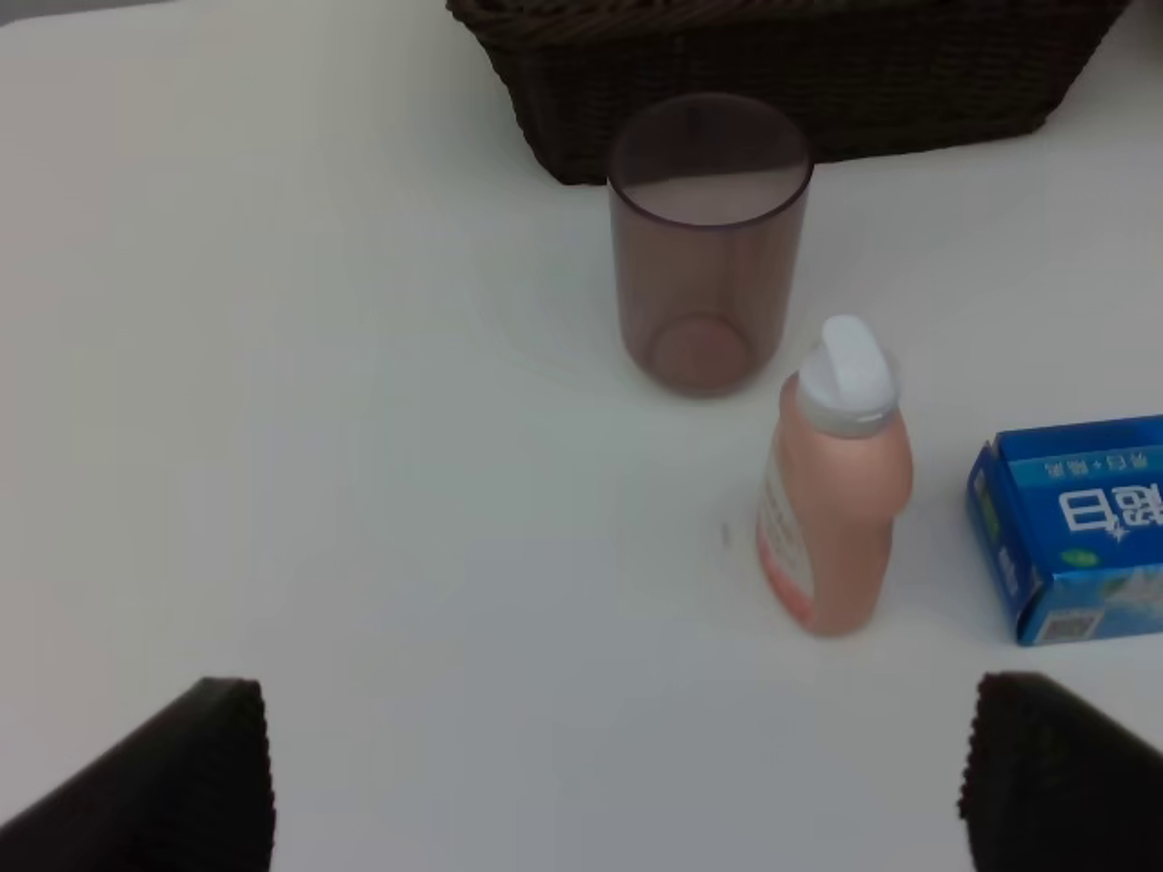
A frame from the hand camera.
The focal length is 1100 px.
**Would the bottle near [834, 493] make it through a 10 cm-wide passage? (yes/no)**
yes

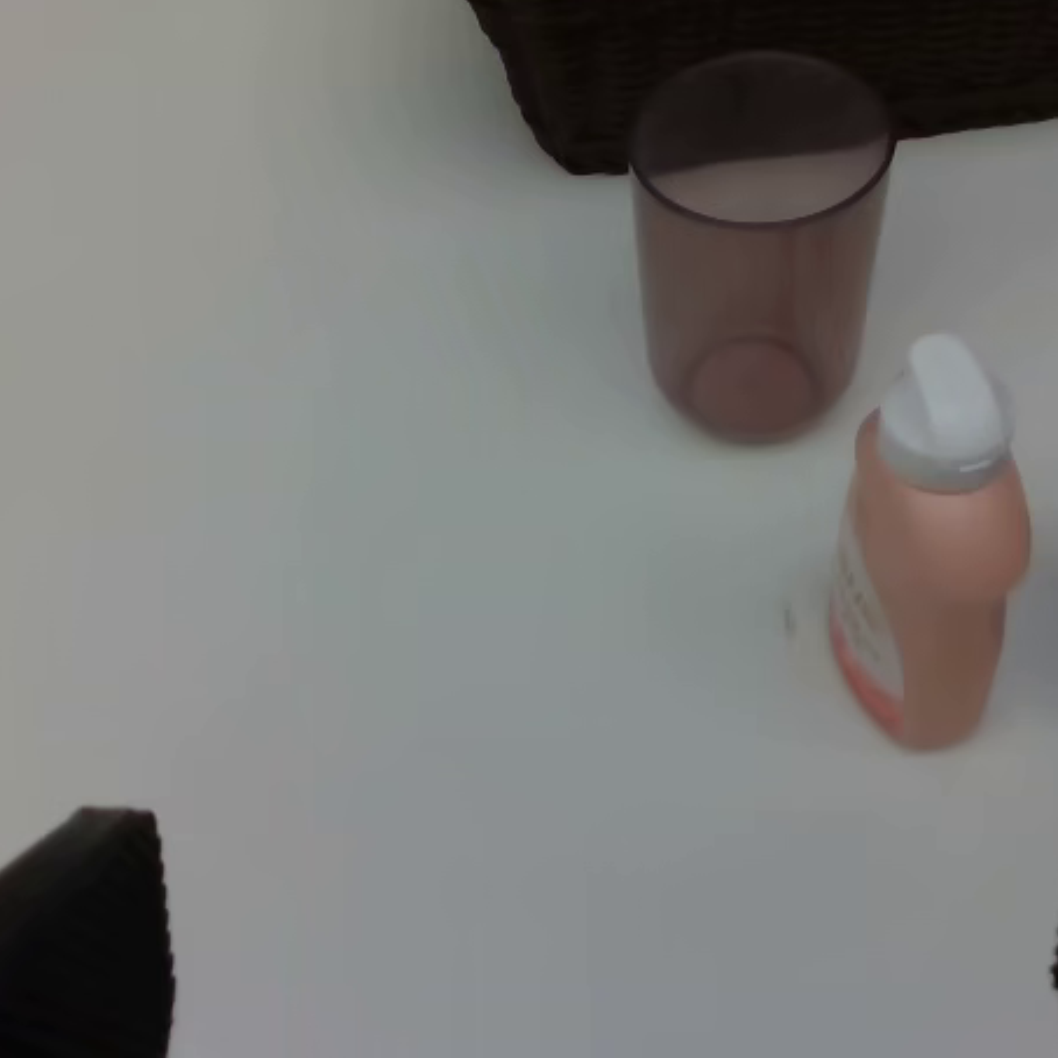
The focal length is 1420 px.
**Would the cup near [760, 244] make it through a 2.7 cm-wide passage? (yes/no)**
no

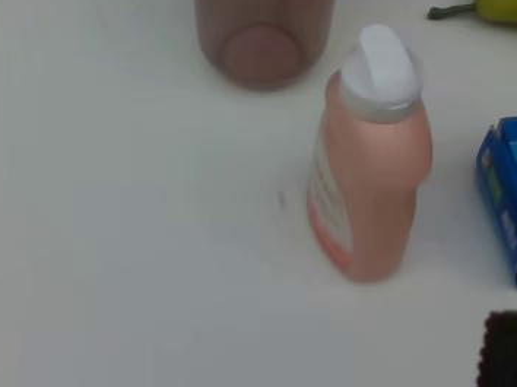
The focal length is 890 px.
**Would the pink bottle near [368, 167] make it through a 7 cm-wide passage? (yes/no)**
yes

